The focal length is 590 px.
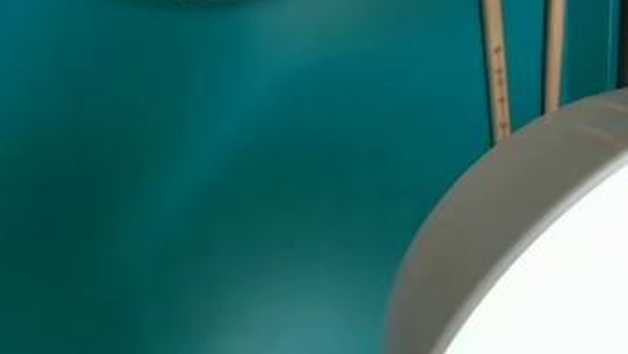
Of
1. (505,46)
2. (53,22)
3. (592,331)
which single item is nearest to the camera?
(592,331)

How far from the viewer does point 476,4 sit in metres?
0.246

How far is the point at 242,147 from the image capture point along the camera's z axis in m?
0.250

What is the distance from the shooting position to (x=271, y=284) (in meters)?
0.268

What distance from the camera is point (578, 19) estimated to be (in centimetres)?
25.0

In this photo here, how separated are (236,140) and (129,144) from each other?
0.041m

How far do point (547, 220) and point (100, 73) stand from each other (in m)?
0.208

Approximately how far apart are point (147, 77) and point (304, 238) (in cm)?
9.2

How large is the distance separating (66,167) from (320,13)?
0.117 meters

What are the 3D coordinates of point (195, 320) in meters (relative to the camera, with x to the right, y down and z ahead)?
(-0.052, 0.064, 0.267)

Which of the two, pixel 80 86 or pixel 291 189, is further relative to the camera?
pixel 291 189

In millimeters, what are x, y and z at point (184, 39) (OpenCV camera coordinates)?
(-49, -53, 236)

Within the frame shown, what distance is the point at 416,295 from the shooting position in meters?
0.083

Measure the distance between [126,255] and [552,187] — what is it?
21.9 centimetres

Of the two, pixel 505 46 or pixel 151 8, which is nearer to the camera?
pixel 151 8

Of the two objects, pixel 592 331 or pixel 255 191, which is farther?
pixel 255 191

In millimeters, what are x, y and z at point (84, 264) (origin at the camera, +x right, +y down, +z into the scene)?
(-94, 36, 254)

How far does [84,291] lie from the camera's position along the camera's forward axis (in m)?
0.257

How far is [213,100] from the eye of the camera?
0.243m

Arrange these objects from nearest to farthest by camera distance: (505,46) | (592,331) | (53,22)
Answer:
(592,331) → (53,22) → (505,46)

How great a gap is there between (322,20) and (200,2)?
47 millimetres

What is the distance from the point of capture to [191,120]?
0.801 feet

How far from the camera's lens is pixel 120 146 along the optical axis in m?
0.244
